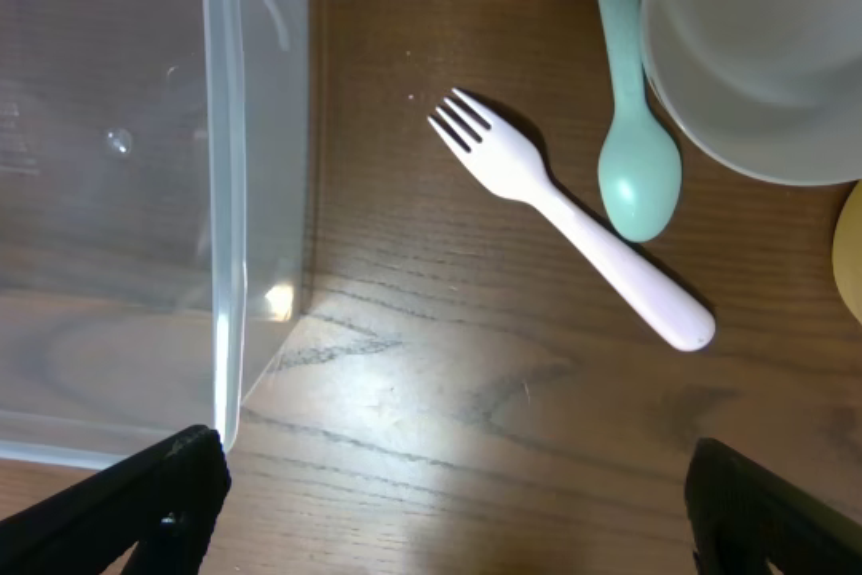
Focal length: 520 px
In the end effector's frame, what displacement reaches the white bowl @ (805, 79)?
Answer: 0.142 m right; 0.061 m up; 0.150 m forward.
What's the gripper-frame vertical offset between the gripper's line and the mint spoon @ (640, 152)?
Answer: 0.033 m up.
How much farther forward along the gripper's pointing direction is the mint spoon @ (640, 152) than the fingertips?
Answer: About 0.143 m.
Determine whether the gripper is lined up with the white fork @ (581, 240) to a tolerance of 0.024 m.
Answer: No.
In the direction the gripper is pointing, how far off is the white fork @ (581, 240)?
Answer: About 0.144 m.
